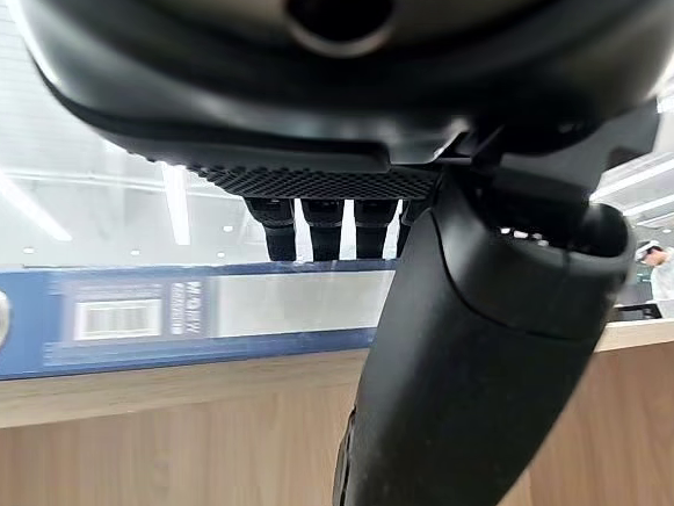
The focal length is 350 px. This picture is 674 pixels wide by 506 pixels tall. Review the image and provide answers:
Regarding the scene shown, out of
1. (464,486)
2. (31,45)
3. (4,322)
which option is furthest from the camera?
(4,322)

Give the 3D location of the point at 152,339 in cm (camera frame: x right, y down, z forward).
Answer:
(-5.5, 2.6, 10.8)

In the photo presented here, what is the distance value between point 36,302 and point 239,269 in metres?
0.054

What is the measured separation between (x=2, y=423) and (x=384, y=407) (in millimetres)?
96

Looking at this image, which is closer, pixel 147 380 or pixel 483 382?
pixel 483 382

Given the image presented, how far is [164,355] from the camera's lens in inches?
4.25

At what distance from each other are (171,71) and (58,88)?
0.016 metres

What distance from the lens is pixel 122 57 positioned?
0.051 meters

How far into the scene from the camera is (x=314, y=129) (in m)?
0.059

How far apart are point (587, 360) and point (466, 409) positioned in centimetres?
2.3

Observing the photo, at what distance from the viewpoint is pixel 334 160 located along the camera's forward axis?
0.209ft

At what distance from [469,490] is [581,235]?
0.056 meters

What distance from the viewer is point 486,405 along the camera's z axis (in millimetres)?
64

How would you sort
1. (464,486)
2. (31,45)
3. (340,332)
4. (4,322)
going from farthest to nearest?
(340,332) → (4,322) → (464,486) → (31,45)

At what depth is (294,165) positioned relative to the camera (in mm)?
68

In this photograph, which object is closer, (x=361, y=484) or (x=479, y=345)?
(x=479, y=345)

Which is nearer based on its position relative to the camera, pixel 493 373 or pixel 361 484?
pixel 493 373

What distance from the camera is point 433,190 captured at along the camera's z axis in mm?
73

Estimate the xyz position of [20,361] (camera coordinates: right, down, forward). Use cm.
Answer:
(-8.1, 2.8, 9.4)

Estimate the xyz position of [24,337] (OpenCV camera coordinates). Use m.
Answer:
(-0.082, 0.022, 0.096)

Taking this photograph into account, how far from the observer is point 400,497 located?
76 mm

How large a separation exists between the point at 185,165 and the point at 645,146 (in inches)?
3.28

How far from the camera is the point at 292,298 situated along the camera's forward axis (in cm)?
13.3
